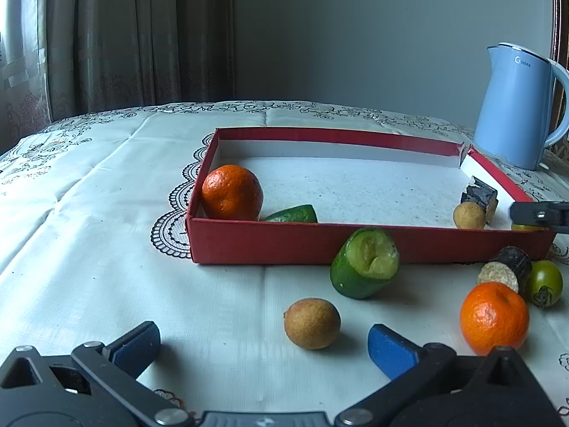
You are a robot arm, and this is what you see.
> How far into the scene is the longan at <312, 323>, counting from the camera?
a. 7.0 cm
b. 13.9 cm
b
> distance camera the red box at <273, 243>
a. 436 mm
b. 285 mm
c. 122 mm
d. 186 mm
d
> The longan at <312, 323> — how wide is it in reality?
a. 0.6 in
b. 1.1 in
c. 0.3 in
b
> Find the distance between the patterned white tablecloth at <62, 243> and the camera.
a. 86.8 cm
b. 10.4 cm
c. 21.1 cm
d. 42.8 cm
c
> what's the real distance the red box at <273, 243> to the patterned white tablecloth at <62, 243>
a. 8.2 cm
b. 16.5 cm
b
